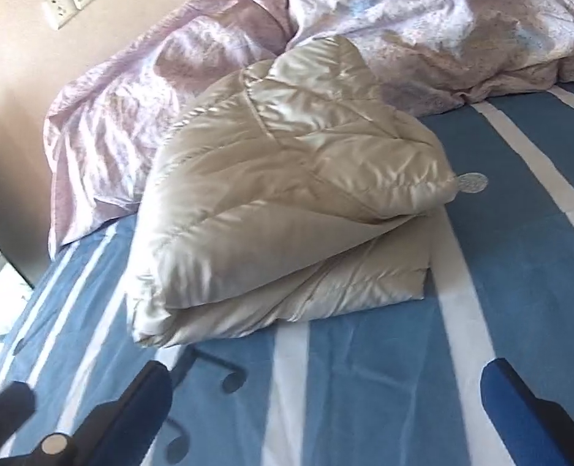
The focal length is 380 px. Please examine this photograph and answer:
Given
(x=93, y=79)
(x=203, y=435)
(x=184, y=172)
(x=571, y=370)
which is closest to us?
(x=571, y=370)

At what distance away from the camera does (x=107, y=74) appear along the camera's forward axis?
62.2 cm

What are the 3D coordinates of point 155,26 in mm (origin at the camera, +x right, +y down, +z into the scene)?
(-236, -360, 558)

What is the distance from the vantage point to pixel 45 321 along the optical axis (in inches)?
20.76

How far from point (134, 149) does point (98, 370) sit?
0.375 metres

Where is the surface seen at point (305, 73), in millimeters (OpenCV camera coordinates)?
(16, -162, 359)

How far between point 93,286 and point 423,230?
0.482 m

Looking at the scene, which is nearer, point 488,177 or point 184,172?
point 184,172

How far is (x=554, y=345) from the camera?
0.635ft

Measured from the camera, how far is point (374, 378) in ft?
0.780

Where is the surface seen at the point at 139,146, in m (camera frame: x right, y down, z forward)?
(-0.251, -0.147, 0.594)

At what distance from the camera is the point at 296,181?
26.8cm

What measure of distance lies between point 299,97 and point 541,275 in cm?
26.1

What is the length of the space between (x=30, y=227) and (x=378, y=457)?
1298 millimetres

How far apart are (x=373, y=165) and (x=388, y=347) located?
5.15 inches

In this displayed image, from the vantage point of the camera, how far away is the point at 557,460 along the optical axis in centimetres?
5.3

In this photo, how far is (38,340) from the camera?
49.1cm

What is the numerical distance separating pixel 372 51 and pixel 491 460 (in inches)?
19.35

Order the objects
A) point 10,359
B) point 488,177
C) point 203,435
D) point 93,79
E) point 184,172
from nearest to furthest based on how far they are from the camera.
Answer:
point 203,435 → point 184,172 → point 488,177 → point 10,359 → point 93,79

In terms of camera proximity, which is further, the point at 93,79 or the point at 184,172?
the point at 93,79

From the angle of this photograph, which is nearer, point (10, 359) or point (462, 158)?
point (462, 158)

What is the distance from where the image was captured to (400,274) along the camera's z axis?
0.270 m

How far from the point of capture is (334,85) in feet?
1.111
